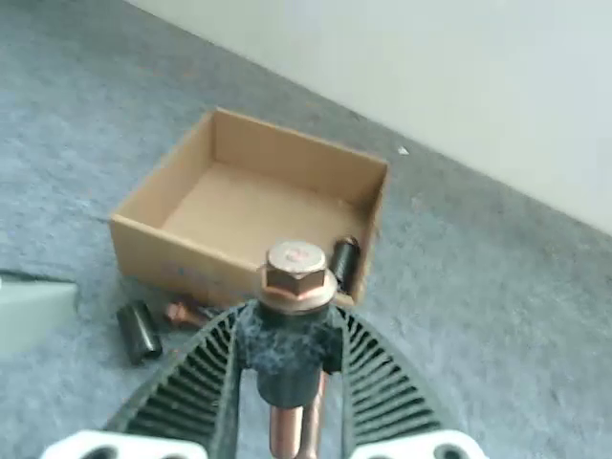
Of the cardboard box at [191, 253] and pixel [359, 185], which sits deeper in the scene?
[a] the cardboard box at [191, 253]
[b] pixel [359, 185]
b
